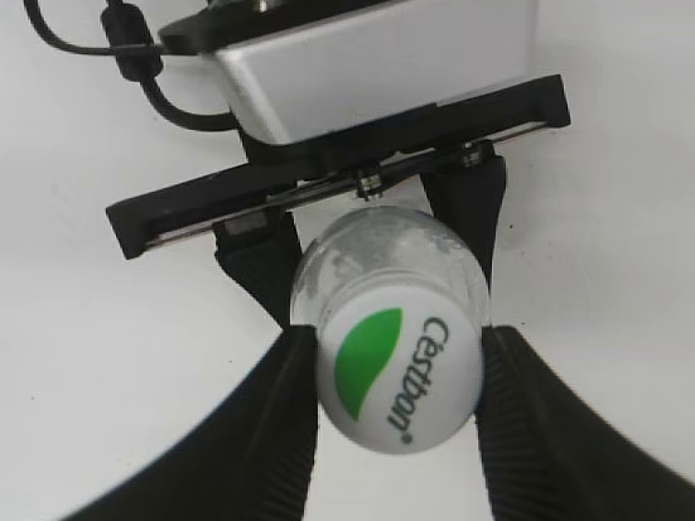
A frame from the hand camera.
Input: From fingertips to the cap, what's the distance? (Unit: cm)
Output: 0.8 cm.
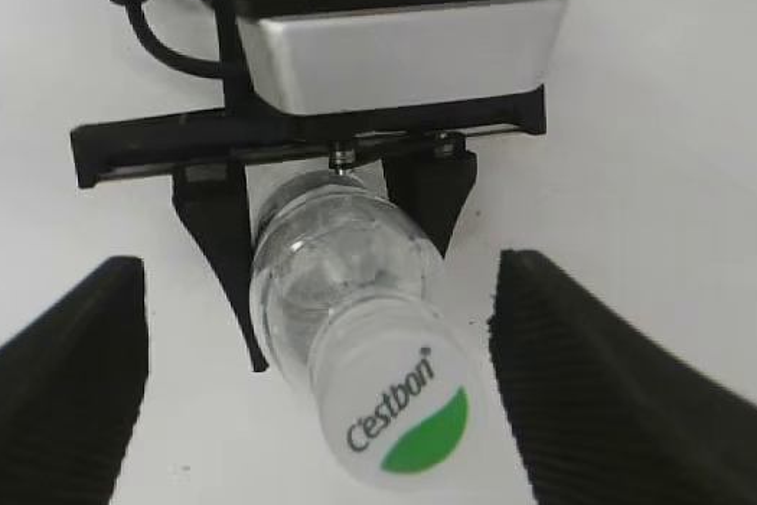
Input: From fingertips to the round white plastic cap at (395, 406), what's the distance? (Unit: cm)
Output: 2.4 cm.
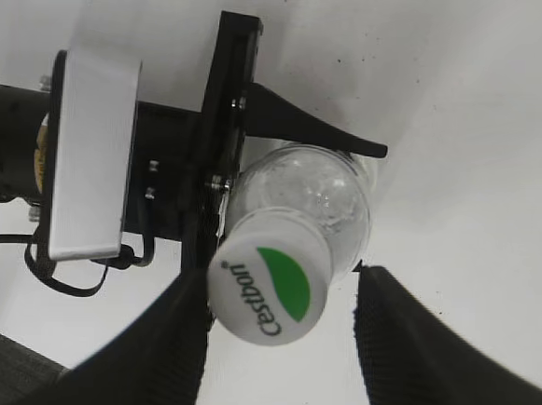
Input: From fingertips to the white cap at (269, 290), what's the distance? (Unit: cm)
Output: 0.9 cm.
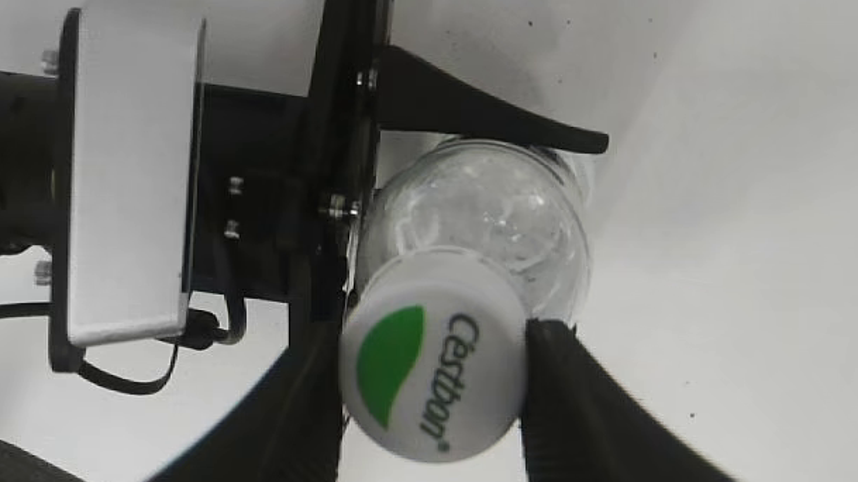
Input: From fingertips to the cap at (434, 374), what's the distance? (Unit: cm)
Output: 1.1 cm.
